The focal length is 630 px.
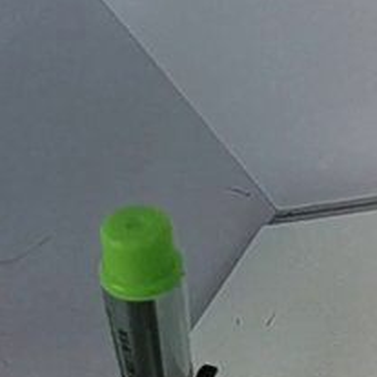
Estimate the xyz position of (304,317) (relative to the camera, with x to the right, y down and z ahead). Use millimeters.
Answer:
(144, 162, 765)

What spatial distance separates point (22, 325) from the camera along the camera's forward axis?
2.633ft

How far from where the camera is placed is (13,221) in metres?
0.81

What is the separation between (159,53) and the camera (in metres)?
0.95

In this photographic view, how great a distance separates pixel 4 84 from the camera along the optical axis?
32.60 inches

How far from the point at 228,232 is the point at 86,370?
32.3 cm

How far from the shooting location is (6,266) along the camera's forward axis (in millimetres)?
801

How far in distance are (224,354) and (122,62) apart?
0.46 meters

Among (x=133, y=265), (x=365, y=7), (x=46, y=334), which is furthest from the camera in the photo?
(x=46, y=334)

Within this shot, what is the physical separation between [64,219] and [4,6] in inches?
12.38

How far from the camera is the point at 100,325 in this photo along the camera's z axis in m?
0.87

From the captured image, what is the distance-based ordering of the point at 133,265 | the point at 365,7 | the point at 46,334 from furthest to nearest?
the point at 46,334, the point at 365,7, the point at 133,265

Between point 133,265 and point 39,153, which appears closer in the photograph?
point 133,265

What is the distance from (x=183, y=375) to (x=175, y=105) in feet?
3.00

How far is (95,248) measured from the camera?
0.88 metres

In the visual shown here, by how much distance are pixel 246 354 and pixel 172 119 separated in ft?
1.27

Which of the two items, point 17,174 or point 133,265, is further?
point 17,174

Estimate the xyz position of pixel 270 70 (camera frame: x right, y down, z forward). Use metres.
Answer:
(0.112, -0.159, 0.834)

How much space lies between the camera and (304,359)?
2.315ft

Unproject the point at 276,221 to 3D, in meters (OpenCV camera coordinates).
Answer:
(0.145, 0.056, 1.040)

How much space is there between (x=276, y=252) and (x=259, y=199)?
151 millimetres

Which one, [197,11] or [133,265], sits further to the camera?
[197,11]

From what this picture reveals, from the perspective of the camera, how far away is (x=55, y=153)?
860 millimetres
